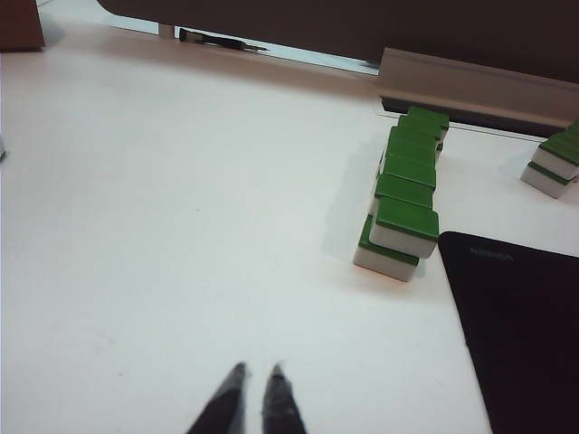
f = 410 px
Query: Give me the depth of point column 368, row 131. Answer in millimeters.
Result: It's 495 mm away.
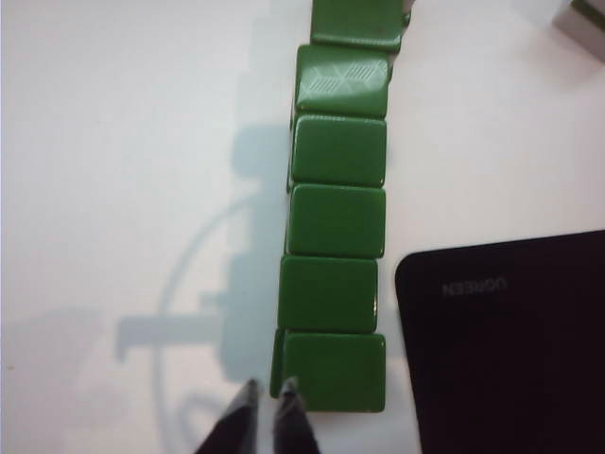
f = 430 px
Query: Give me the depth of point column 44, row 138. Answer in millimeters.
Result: It's 227 mm away.
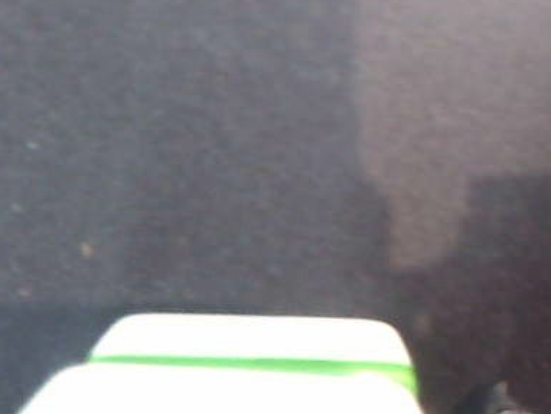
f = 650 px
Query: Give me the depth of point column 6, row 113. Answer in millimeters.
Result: It's 106 mm away.
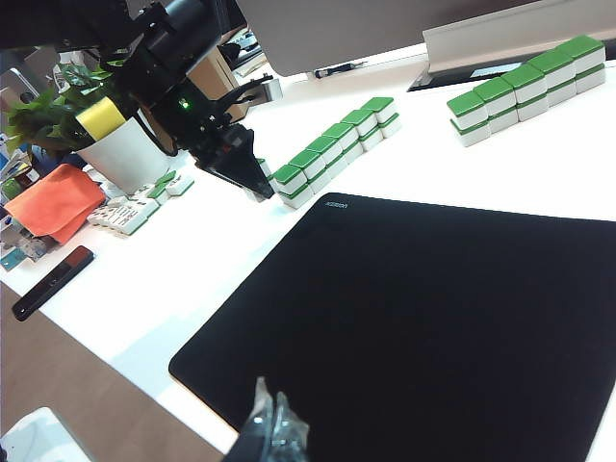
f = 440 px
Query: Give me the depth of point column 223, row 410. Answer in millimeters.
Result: It's 379 mm away.
